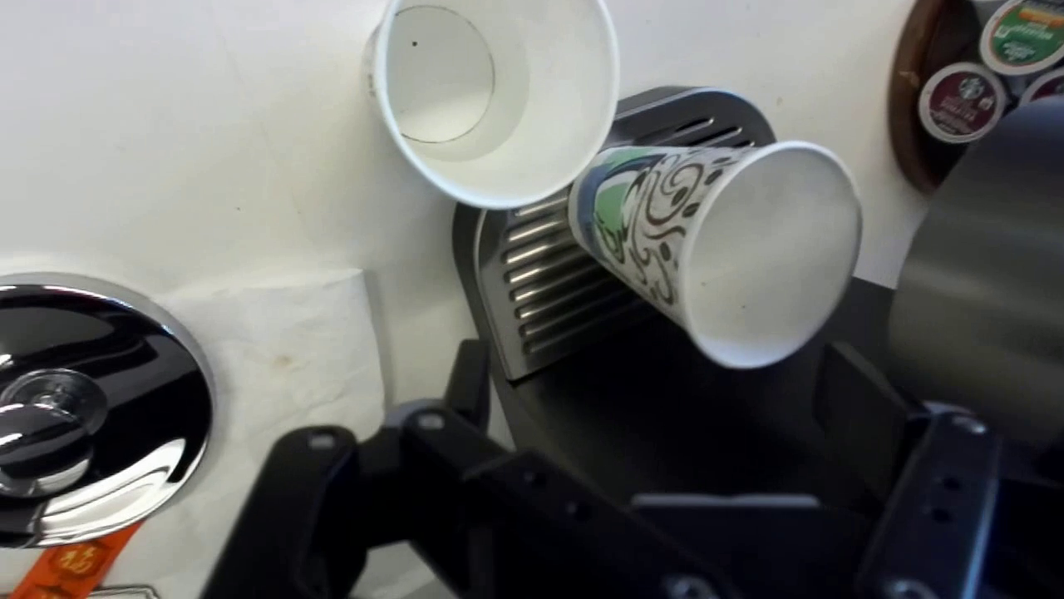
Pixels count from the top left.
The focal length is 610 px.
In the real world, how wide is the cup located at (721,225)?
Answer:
0.110 metres
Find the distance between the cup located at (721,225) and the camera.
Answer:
0.253 metres
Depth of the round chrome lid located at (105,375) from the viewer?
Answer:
0.272 metres
